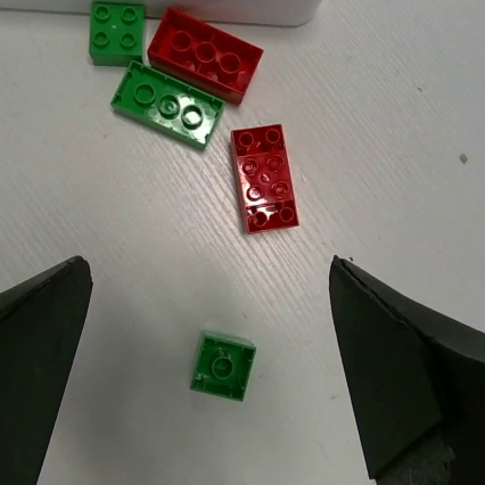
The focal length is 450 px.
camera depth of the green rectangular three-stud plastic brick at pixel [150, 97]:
278 mm
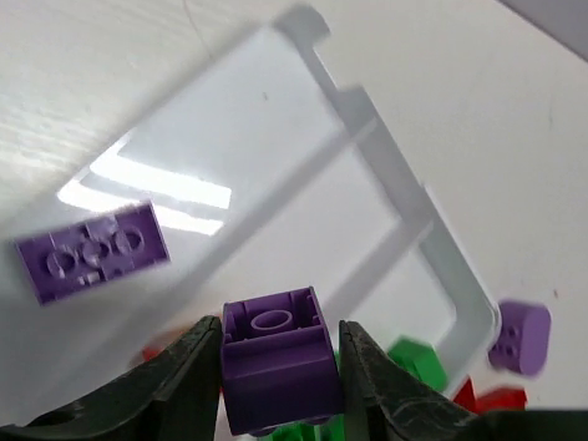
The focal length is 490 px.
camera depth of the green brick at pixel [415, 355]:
340 mm
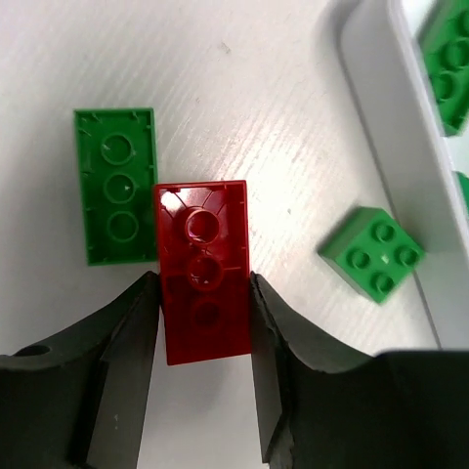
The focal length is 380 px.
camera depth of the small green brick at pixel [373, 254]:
169 mm
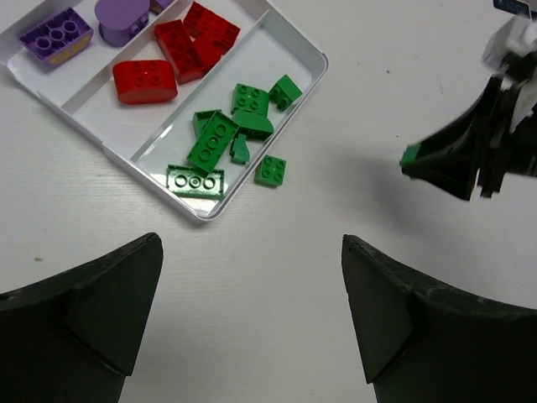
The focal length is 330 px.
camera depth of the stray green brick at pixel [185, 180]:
372 mm
